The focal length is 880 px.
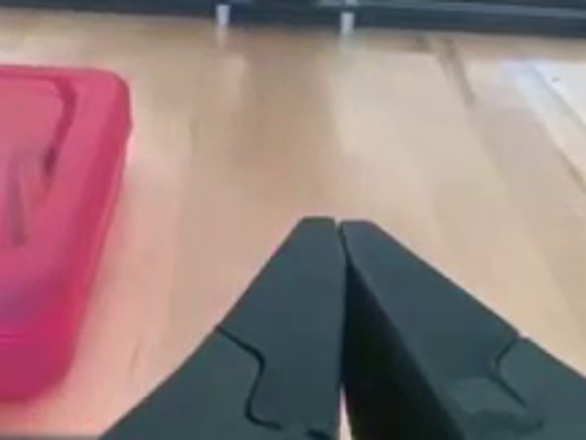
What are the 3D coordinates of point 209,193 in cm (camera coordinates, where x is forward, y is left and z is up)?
(48.1, 4.7, 1.6)

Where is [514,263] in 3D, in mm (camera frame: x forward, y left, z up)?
(447, -110, -20)

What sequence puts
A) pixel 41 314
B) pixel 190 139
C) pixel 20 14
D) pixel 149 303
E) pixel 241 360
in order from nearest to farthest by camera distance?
pixel 241 360 → pixel 41 314 → pixel 149 303 → pixel 190 139 → pixel 20 14

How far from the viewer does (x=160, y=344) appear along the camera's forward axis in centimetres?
36.8

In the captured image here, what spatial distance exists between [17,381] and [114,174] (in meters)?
0.141

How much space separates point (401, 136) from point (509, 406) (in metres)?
0.515

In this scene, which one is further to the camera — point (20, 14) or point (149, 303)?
point (20, 14)

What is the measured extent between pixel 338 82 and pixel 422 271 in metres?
0.566

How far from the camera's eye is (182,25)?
2.403 feet

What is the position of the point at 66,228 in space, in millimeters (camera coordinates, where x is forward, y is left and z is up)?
(337, 88, -3)

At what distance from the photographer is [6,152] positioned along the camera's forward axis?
453 mm

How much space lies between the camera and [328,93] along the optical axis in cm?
62.2

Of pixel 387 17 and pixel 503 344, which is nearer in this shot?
pixel 503 344

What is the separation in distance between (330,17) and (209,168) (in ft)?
1.013

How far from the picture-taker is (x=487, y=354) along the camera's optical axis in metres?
0.072

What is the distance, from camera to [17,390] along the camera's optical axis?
32.8 centimetres

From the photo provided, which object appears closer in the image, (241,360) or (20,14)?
(241,360)

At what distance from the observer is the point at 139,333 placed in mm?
371

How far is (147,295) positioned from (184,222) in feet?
0.223

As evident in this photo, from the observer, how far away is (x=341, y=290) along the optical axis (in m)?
0.088

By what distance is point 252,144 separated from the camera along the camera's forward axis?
21.30 inches

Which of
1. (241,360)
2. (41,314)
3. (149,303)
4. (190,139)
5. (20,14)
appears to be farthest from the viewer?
(20,14)

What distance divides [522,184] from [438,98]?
133mm
